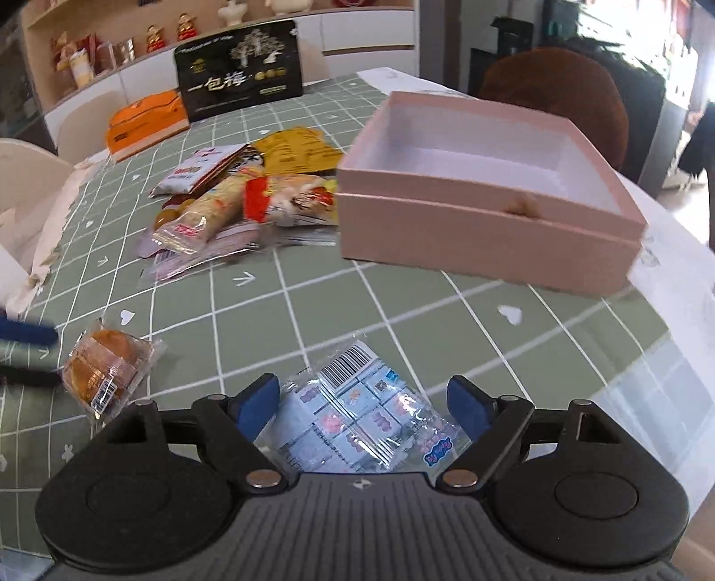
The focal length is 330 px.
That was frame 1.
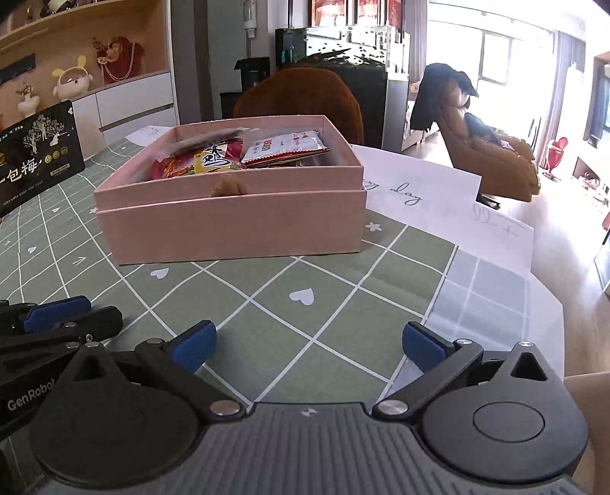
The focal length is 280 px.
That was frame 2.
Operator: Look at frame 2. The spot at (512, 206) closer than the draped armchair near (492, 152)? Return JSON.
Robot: {"estimate": false}
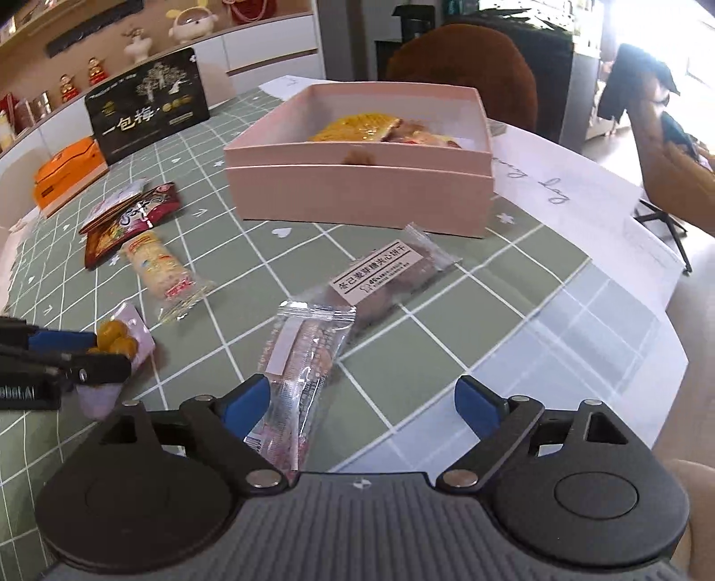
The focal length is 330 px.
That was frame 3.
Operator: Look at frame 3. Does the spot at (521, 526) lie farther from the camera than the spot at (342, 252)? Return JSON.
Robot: {"estimate": false}
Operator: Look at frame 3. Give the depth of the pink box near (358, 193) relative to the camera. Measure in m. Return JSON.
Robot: {"estimate_m": 0.223}
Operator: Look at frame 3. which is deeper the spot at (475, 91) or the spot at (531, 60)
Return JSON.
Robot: {"estimate": "spot at (531, 60)"}
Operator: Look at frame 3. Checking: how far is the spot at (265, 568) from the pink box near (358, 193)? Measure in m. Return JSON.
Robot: {"estimate_m": 0.220}
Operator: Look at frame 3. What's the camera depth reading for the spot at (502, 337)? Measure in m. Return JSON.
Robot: {"estimate_m": 0.175}
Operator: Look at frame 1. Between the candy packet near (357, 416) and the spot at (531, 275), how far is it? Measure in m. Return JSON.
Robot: {"estimate_m": 0.151}
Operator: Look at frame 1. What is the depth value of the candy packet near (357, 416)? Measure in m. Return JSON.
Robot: {"estimate_m": 0.117}
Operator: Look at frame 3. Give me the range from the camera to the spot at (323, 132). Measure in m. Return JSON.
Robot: {"estimate_m": 0.311}
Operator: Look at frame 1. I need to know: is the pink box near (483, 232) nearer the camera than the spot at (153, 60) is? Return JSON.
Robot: {"estimate": true}
